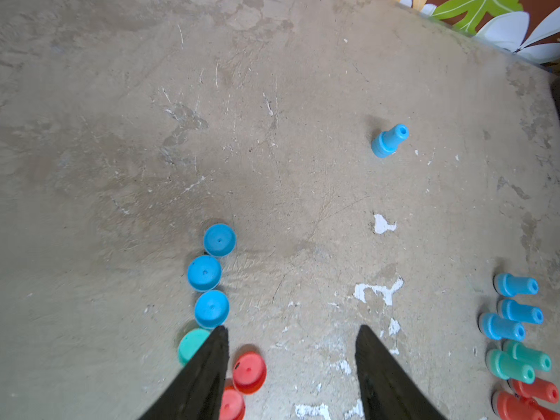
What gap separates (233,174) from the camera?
0.22m

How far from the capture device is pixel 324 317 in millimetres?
217

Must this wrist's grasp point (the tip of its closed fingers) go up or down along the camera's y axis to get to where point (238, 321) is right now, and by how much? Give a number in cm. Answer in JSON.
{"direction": "down", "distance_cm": 3.7}

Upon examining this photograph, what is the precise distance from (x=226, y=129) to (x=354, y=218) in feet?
0.51

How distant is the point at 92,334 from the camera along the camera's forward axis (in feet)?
0.57

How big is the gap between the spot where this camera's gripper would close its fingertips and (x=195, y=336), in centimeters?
11.9

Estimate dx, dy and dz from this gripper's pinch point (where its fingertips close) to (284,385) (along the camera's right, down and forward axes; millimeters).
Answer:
(-2, 87, 101)

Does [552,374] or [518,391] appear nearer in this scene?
[518,391]

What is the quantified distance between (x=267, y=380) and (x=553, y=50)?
2.492 feet

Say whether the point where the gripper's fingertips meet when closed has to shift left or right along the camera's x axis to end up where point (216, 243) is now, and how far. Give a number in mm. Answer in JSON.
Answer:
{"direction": "left", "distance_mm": 59}

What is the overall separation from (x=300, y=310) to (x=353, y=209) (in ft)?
0.36

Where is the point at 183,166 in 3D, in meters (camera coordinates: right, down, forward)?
(-0.084, -0.036, 0.214)

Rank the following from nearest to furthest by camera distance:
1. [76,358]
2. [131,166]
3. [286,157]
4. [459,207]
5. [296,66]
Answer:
[76,358], [131,166], [286,157], [296,66], [459,207]

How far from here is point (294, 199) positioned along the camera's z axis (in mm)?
234

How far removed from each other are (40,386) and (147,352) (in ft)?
0.20

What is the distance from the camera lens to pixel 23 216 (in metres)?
0.18

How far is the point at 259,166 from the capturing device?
232 mm

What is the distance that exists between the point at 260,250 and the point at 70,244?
13.9 centimetres

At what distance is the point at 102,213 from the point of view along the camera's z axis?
19.1 centimetres

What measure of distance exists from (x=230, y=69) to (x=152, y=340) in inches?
9.44

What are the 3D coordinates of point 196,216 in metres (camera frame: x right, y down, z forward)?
(-0.071, 0.005, 0.208)

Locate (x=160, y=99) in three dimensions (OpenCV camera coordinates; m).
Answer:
(-0.108, -0.095, 0.221)

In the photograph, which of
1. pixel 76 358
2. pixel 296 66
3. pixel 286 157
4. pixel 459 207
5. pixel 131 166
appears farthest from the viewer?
pixel 459 207

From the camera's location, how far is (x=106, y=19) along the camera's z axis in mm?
224

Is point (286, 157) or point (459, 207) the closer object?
point (286, 157)

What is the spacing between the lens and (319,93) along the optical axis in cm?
27.1

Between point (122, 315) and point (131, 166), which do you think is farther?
point (131, 166)
